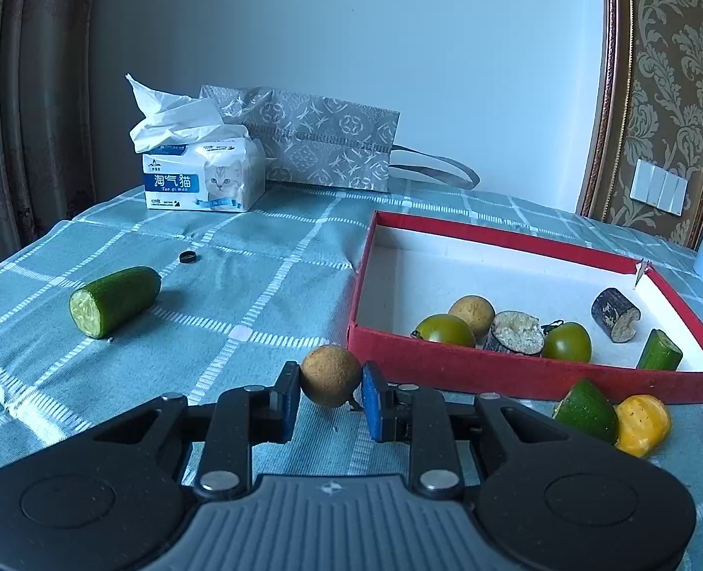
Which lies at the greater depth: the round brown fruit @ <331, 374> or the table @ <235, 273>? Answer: The table.
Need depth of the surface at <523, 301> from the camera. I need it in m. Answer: 0.29 m.
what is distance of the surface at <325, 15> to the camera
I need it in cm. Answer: 64 cm.
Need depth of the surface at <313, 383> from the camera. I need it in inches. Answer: 5 in.
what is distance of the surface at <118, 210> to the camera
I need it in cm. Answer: 39 cm.
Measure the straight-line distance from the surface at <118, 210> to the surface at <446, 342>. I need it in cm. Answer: 40 cm.
